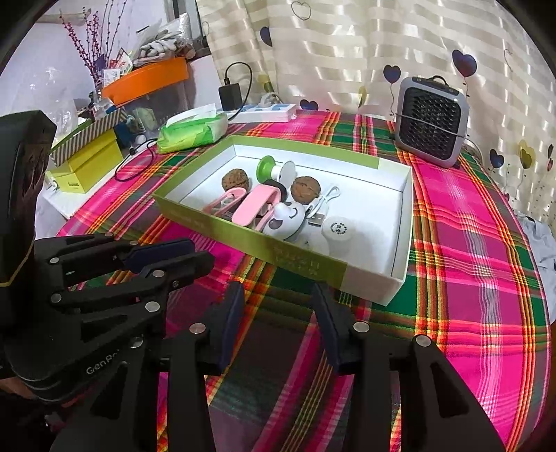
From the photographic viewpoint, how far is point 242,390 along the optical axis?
0.103m

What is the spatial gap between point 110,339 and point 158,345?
0.066 feet

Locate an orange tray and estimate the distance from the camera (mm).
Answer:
(146, 80), 348 mm

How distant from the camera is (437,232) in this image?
0.169m

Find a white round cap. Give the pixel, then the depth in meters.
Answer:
[338,229], 0.159 meters

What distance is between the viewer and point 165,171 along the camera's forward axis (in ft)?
1.013

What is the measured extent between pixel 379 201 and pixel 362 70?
356mm

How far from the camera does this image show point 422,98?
20.8 cm

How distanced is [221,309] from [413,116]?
34.6 cm

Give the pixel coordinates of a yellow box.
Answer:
(87,163)

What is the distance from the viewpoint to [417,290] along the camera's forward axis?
134 millimetres

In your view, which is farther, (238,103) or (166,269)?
(238,103)

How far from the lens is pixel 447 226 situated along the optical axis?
17.2 cm

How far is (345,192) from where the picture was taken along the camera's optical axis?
0.219 meters

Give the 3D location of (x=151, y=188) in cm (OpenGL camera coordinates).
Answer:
(-19.0, 6.8, -27.9)

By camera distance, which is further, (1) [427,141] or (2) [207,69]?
(2) [207,69]

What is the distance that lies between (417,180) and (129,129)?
0.722 meters

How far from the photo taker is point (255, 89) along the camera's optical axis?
0.458m

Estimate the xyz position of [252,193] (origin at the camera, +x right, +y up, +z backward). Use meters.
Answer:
(-0.019, 0.032, -0.169)

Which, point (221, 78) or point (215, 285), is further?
point (221, 78)
